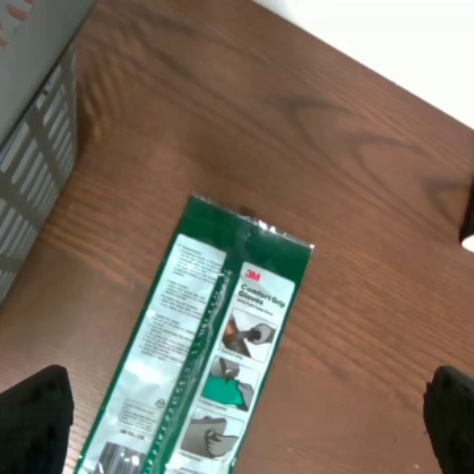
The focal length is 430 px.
Input: Give the along-axis distance from the fingertip plane to the green packet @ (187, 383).
Options: 0.062 m | 0.225 m | 0.118 m | 0.430 m
Output: 0.225 m
Input: The green packet, left of the hand or right of it?
Options: left | right
Output: left
